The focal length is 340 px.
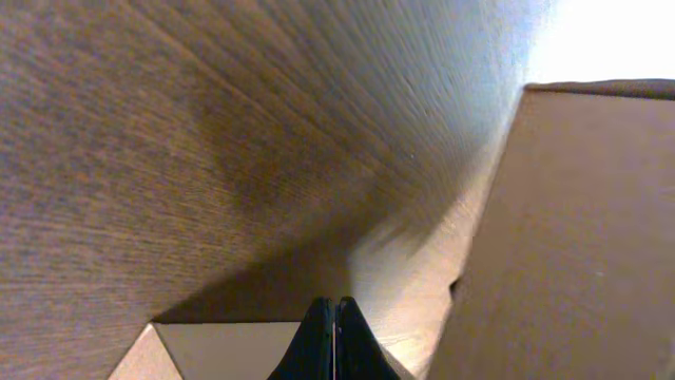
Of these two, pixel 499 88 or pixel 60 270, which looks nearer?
pixel 60 270

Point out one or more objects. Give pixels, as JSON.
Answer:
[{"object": "box wall", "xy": [571, 243]}]

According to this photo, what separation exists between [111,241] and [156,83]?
4.8 centimetres

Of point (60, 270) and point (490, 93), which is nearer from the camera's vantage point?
point (60, 270)

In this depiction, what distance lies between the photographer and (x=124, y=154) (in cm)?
9.0

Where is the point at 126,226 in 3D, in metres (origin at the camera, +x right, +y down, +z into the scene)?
(-0.063, 0.011, 0.101)

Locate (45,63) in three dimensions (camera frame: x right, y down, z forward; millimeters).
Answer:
(-61, -26, 70)

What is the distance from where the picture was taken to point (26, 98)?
0.07m

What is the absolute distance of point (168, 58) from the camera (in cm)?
8.6

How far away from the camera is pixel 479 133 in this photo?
269 millimetres

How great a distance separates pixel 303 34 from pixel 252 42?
19 millimetres

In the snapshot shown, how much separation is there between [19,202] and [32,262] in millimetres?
19

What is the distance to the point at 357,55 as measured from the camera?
13.2 centimetres

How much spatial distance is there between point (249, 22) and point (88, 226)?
0.236 ft

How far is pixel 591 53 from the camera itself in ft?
1.25

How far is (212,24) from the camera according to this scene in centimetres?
8.9

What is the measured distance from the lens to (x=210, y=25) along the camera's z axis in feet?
0.29

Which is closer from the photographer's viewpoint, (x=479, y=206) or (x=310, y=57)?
(x=310, y=57)
